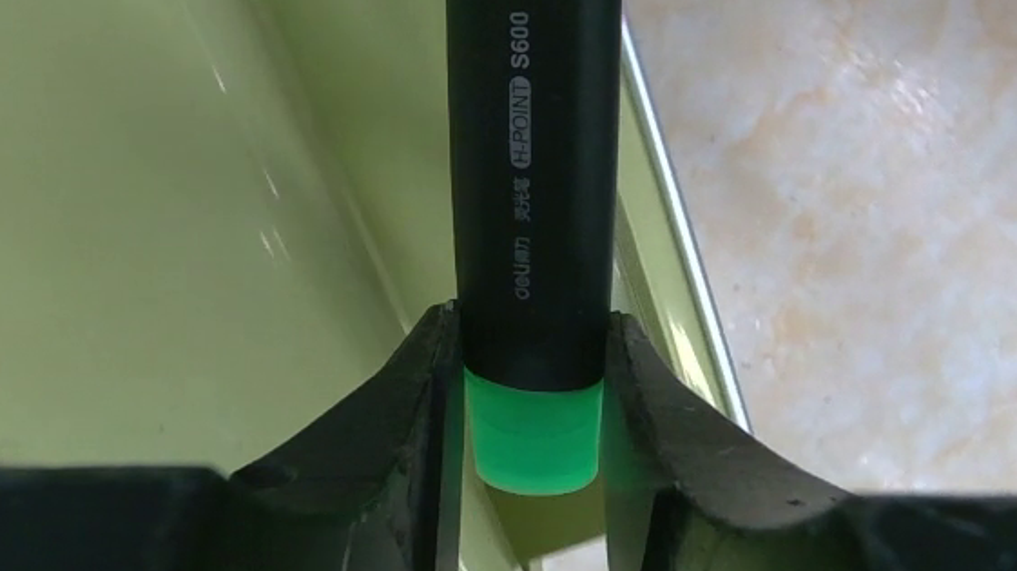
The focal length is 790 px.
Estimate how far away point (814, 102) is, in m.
0.349
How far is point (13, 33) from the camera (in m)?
0.153
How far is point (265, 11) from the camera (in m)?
0.253
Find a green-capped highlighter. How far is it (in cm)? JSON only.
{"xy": [533, 0], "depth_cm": 10.3}
